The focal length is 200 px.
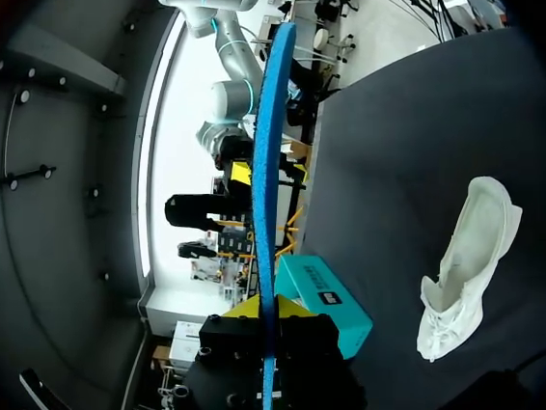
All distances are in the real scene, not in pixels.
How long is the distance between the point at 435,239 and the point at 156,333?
14.167ft

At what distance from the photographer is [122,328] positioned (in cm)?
232.6

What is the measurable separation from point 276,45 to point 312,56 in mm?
3569

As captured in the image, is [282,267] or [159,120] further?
[159,120]

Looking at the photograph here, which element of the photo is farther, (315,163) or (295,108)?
(295,108)

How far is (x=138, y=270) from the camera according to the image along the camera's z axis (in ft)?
9.013

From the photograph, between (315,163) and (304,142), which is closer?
(315,163)

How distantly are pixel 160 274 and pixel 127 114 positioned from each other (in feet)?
9.410

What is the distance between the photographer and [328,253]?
698 mm

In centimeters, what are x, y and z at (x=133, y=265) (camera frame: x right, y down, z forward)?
(-236.2, 99.0, 275.3)

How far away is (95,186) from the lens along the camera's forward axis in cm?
227.7

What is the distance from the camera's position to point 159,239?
3.121 meters

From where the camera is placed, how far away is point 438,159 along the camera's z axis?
29.1 centimetres

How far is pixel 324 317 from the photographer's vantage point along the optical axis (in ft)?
0.273

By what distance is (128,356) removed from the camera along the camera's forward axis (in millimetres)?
2082

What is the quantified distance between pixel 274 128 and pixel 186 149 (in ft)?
10.597

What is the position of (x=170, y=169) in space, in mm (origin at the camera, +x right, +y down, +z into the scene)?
(-1616, -585, 2907)

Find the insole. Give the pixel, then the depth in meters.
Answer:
(273, 175), 0.070 meters

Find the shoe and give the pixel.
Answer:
[464,272]
